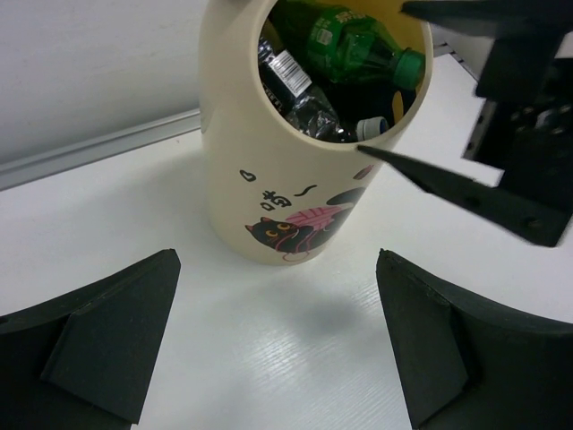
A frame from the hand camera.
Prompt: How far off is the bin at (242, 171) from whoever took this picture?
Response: Roughly 0.309m.

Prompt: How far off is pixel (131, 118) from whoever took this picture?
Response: Roughly 0.575m.

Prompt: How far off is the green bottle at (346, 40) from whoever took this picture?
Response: Roughly 0.293m.

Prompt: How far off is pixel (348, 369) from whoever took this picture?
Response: Roughly 0.436m.

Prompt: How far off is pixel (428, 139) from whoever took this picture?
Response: Roughly 0.647m.

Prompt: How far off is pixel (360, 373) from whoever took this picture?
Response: Roughly 0.437m.

